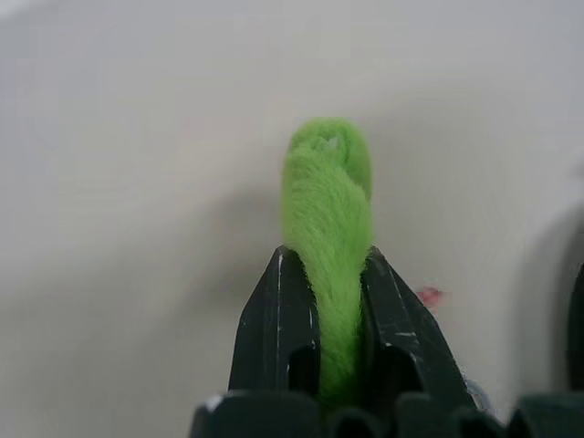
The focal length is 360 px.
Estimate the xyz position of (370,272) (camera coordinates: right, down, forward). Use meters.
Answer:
(0.016, 0.010, 0.072)

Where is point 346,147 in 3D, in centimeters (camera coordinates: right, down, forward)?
(1.3, -1.8, 8.7)

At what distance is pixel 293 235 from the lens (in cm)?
7.7

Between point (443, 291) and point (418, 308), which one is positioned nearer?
point (418, 308)

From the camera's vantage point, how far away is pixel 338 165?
0.083 metres

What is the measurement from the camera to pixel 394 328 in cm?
6.2

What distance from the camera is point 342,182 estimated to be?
7.8 centimetres

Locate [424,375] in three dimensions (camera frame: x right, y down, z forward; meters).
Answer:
(0.021, 0.025, 0.057)

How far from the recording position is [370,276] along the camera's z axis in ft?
0.235

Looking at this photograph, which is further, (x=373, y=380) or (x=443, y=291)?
(x=443, y=291)

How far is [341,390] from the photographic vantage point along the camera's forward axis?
65mm

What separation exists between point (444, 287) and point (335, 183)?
60 mm

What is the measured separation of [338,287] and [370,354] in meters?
0.013

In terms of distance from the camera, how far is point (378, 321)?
62 mm

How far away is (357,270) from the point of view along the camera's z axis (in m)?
0.071

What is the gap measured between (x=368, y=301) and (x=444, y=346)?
1.6cm

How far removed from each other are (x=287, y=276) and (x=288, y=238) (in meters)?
0.010

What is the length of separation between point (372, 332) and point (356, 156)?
0.045 metres

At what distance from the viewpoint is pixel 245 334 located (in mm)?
65

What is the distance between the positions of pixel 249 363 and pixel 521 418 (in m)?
0.041
